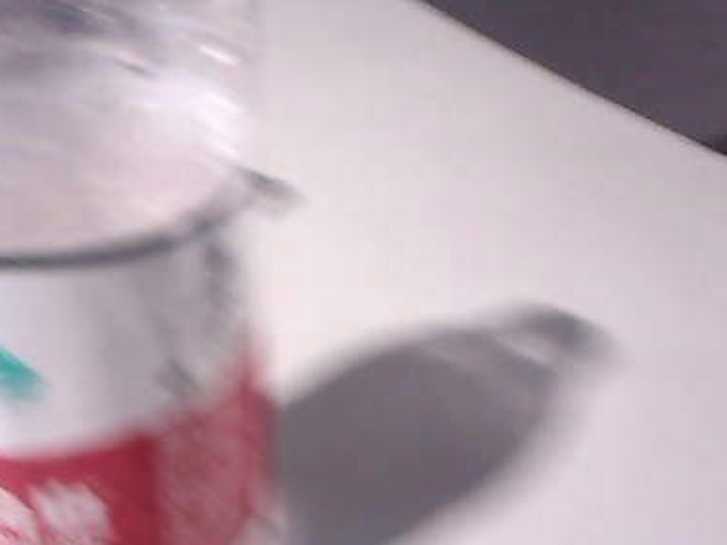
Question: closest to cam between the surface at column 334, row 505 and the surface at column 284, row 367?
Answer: The surface at column 334, row 505

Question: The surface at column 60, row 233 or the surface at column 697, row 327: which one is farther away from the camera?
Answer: The surface at column 697, row 327

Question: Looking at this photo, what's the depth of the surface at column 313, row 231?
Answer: Approximately 35.8 cm

